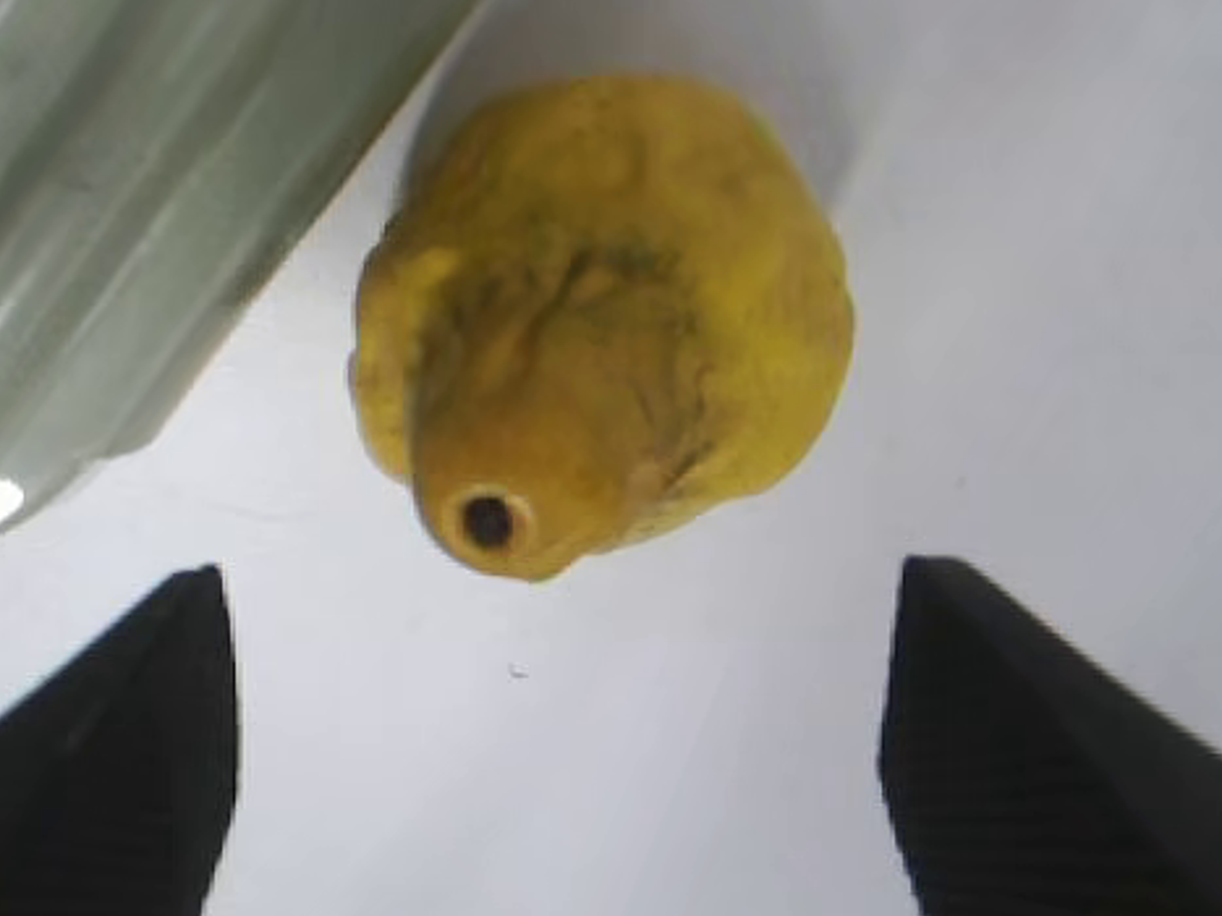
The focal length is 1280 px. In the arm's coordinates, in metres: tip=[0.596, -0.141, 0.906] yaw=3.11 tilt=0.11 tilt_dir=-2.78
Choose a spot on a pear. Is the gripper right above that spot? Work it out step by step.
Pear: at (613, 328)
Where the gripper would land: (545, 569)
Error right in the picture ≈ 0.009 m
Error up in the picture ≈ 0.020 m
Picture right, in the arm's axes = (cos(yaw), sin(yaw)) = (cos(3.11), sin(3.11)) = (-1.000, 0.032)
Picture up, in the arm's axes = (-sin(yaw), cos(yaw)) = (-0.032, -1.000)
Move = error right × picture right + error up × picture up = 0.009 × (-1.000, 0.032) + 0.020 × (-0.032, -1.000) = (-0.010, -0.020) m
New position = tip + move = (0.596, -0.141) + (-0.010, -0.020) = (0.586, -0.161) m
Length of the move = √((-0.010)² + (-0.020)²) = 0.022 m
Lined up (within 0.02 m)? 0.022 ≥ 0.02, so no
